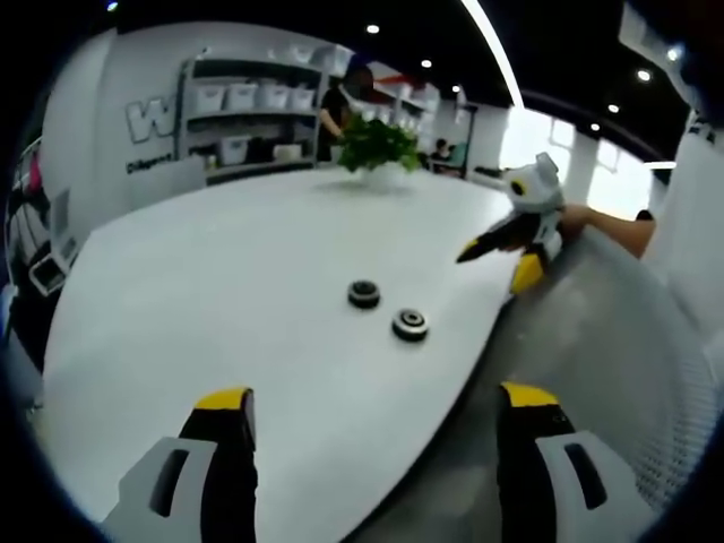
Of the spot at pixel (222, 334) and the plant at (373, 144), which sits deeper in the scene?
the plant at (373, 144)

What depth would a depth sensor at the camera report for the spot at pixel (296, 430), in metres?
0.165 m

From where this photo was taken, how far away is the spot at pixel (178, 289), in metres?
0.287 m

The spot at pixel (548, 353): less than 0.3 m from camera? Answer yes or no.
yes

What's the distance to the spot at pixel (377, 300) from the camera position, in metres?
0.312 m

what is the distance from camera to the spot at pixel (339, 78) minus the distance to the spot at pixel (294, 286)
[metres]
1.672 m

